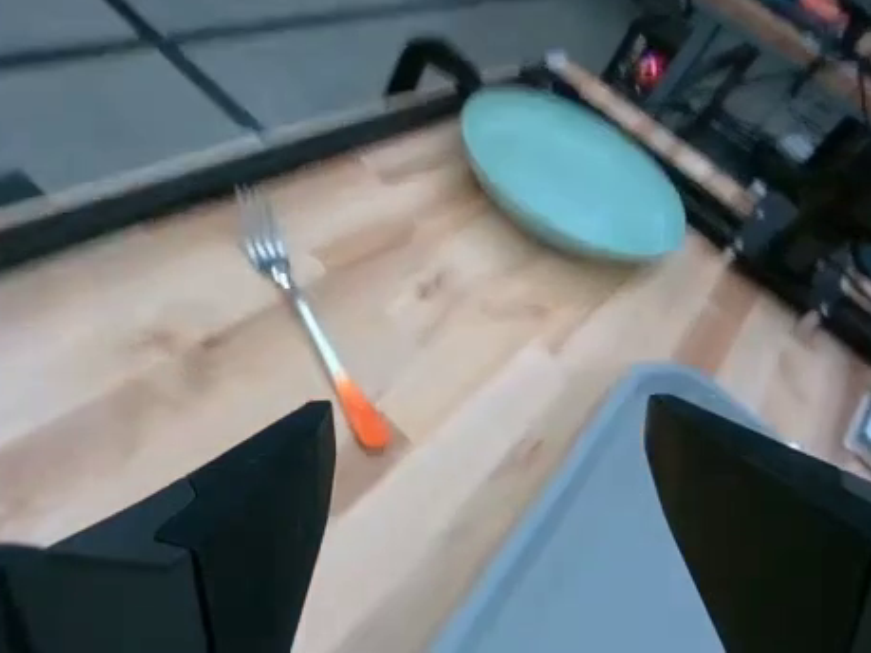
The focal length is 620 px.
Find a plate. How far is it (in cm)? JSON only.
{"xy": [568, 175], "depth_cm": 66.3}
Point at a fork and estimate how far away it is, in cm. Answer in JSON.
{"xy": [264, 245], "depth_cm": 43.2}
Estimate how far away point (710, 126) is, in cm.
298.4
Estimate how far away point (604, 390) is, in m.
0.471
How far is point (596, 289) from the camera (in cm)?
55.2
